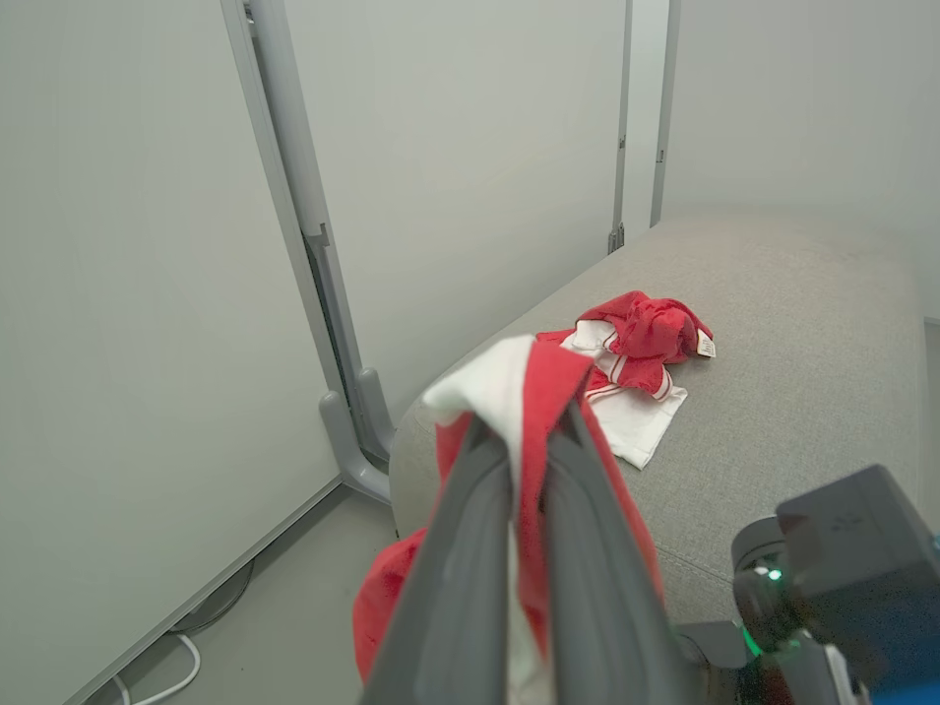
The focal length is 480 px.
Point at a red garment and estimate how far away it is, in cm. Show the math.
Location: (654, 343)
Opposite edges: (639, 387), (648, 298)
Size in pixels = sqrt((648 - 639)^2 + (387 - 298)^2) = 89 px
Real size: about 9.2 cm
Distance = focal length * real size / size in pixels = 480 * 9.2 / 89 = 49.6 cm
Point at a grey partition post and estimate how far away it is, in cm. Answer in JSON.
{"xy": [278, 65], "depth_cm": 58.5}
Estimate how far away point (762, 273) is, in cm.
80.0
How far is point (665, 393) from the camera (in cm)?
49.9
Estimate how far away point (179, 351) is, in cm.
56.5
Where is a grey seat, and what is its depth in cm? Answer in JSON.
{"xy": [802, 410], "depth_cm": 50.4}
